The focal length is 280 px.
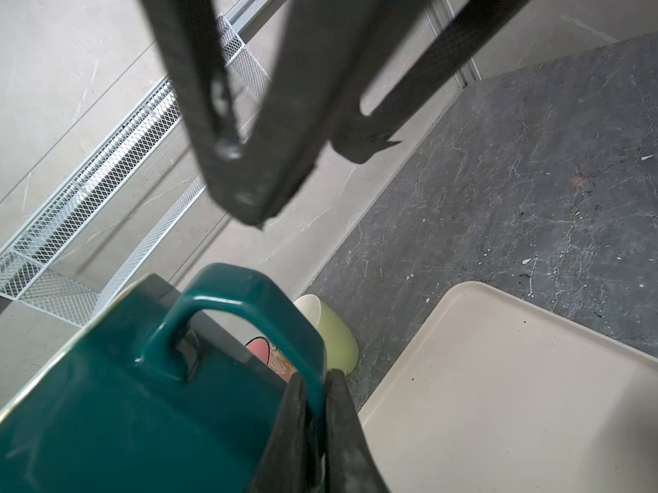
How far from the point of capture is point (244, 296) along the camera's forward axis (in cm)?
6.7

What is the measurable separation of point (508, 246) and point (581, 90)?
0.916ft

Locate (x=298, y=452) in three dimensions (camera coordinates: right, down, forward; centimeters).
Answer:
(-0.7, 4.4, 6.5)

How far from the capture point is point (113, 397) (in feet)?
0.215

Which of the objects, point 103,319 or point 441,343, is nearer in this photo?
point 103,319

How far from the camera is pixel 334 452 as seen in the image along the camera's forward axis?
0.065 meters

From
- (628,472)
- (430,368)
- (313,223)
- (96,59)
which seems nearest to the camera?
(628,472)

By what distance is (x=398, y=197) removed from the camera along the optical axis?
58.1cm

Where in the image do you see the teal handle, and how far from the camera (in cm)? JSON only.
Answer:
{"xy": [249, 294], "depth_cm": 6.8}

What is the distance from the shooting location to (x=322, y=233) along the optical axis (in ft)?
2.079

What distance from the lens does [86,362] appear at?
0.065m

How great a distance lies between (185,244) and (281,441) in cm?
52.4

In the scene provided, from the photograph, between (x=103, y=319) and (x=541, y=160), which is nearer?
(x=103, y=319)

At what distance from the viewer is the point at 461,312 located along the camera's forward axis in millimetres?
347

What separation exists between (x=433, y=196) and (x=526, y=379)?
1.030 ft

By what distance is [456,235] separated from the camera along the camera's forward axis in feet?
1.394

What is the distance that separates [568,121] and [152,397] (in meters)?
0.558

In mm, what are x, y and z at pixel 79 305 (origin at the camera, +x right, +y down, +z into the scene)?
(-376, 82, 404)
